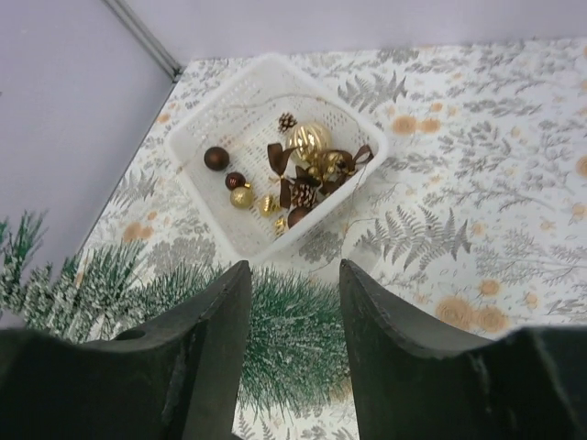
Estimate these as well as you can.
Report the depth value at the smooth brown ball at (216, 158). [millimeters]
661 mm
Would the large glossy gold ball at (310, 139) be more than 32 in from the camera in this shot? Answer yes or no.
no
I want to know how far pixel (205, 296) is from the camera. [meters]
0.103 m
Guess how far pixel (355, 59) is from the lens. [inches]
27.7 in
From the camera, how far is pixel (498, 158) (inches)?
20.0 in
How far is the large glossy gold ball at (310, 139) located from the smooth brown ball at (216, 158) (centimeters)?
19.9 cm
